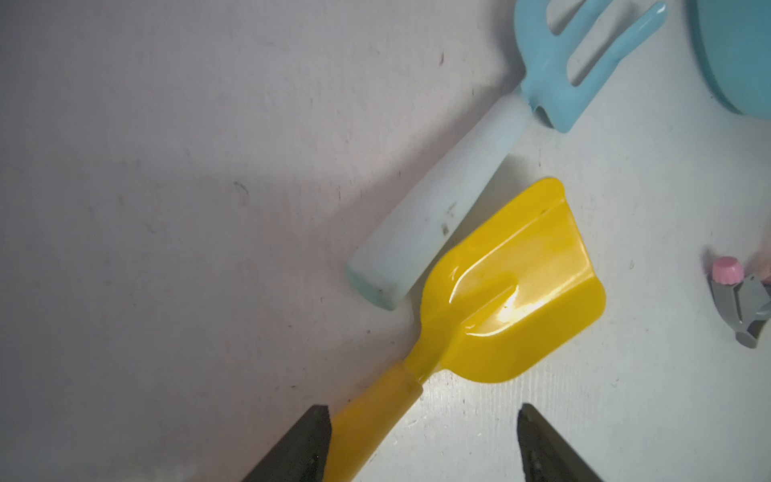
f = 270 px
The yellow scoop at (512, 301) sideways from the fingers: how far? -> Right: 49 mm.
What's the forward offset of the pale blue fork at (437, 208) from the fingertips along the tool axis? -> 42 mm.
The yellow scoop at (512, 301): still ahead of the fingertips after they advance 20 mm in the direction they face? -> Yes.
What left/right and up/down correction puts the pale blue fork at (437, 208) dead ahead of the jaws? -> Right: 14 mm / up: 54 mm.
